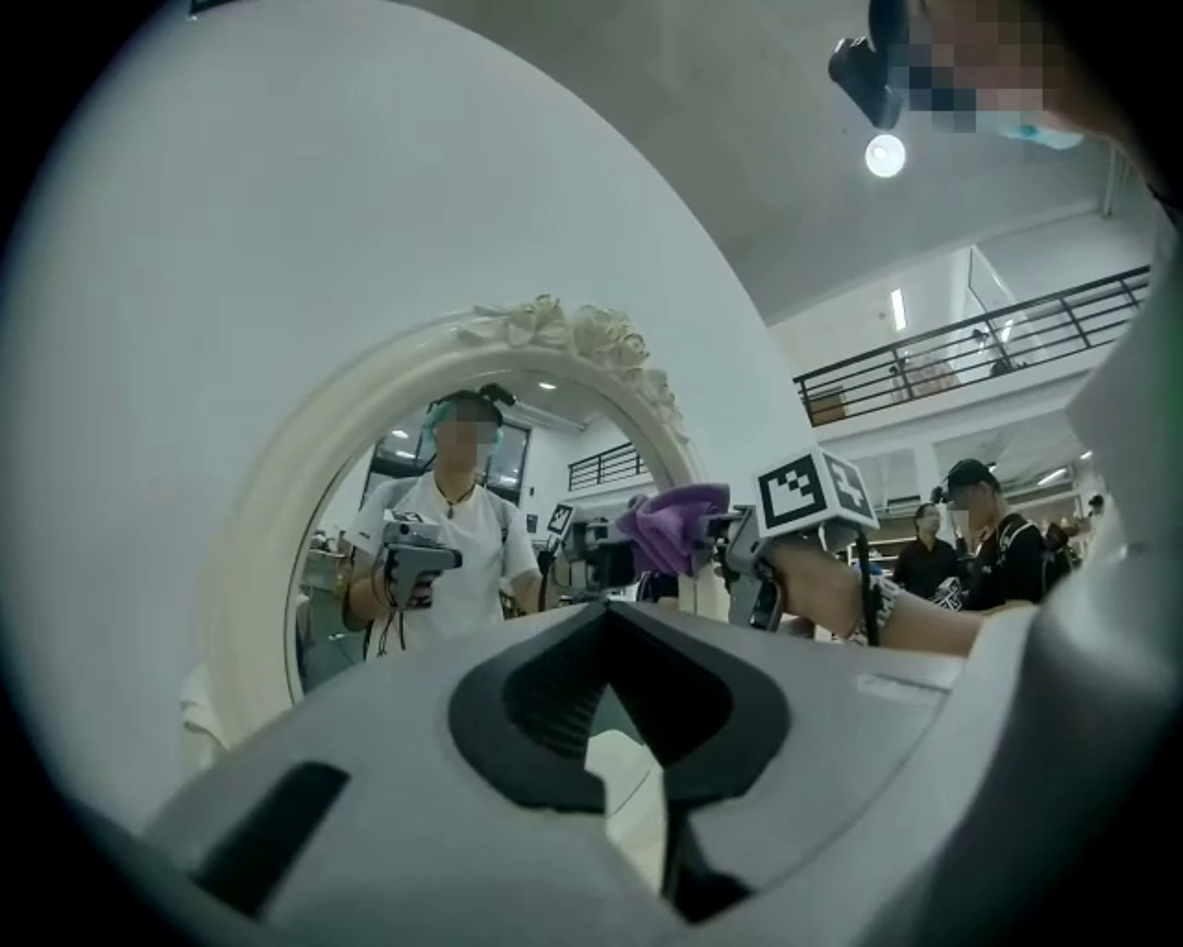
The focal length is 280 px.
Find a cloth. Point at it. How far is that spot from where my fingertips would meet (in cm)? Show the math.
Where the fingertips would meet: at (616, 599), depth ~ 11.0 cm
Cloth: at (662, 524), depth ~ 33.1 cm
Ahead = object depth - fingertip depth = 33.1 - 11.0 = 22.1 cm
Right of the fingertips ~ 7.1 cm
Down from the fingertips ~ 1.1 cm
Total distance = sqrt(ahead**2 + right**2 + down**2) = sqrt(22.1**2 + 7.1**2 + 1.1**2) = 23.2 cm
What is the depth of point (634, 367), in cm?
31.8
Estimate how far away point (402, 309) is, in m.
0.183
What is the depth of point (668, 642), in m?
0.074
